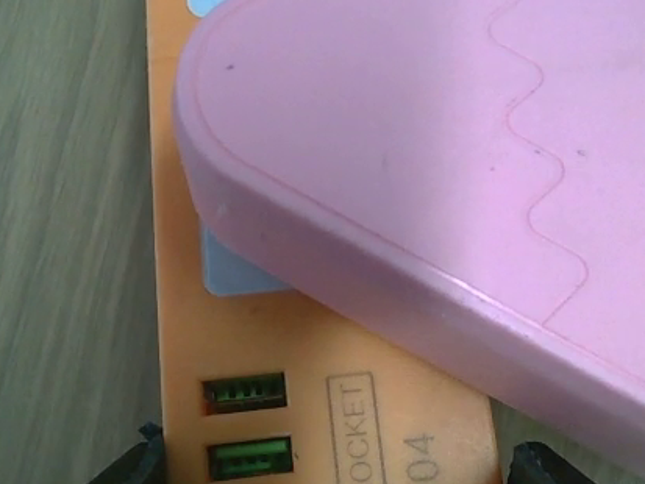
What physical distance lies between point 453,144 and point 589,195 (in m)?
0.018

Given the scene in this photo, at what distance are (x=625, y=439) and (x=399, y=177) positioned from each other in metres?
0.044

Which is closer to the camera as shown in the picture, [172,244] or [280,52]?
[280,52]

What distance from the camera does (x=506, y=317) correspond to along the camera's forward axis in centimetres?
7.0

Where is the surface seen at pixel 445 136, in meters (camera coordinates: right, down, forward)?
(0.016, -0.013, 0.077)

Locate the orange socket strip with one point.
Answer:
(311, 334)

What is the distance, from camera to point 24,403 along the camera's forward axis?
0.141 m

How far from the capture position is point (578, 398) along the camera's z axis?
0.073 m

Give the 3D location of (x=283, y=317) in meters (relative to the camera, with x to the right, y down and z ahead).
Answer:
(-0.006, 0.012, 0.094)

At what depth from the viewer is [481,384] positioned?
0.085m

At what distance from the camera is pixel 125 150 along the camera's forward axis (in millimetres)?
150

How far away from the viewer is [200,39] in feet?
0.260

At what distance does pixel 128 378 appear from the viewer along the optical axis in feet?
0.447

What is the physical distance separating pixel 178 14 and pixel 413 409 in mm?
78

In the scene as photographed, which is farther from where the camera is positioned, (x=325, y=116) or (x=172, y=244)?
(x=172, y=244)

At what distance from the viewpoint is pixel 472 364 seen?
81mm

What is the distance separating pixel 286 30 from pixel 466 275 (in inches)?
1.53
